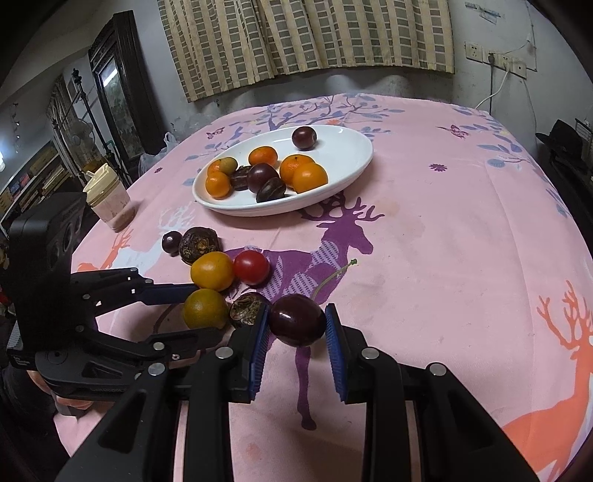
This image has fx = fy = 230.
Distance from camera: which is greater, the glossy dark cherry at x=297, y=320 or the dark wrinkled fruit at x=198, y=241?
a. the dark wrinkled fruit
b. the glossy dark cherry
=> a.
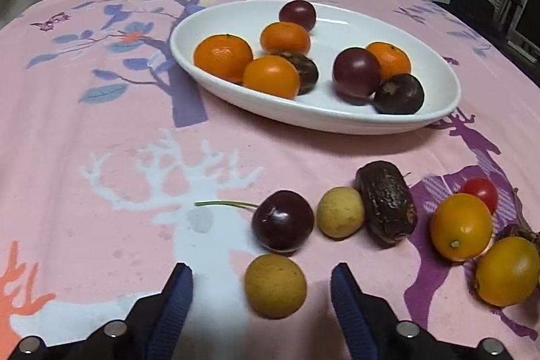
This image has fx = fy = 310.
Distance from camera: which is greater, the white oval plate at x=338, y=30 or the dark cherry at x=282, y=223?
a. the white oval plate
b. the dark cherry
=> a.
